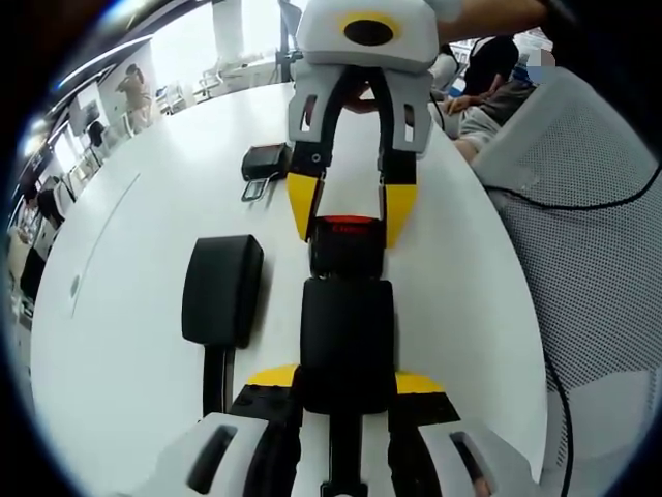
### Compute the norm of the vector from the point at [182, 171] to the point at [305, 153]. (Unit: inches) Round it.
9

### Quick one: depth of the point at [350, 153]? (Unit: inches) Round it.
10

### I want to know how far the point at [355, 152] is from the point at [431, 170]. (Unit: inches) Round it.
4

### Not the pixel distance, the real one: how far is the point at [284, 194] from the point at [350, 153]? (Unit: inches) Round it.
4

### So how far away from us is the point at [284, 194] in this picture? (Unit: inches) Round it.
8

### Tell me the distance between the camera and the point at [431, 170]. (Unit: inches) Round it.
9

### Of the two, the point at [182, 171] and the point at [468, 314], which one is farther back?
point at [182, 171]

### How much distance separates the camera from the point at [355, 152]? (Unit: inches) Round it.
10

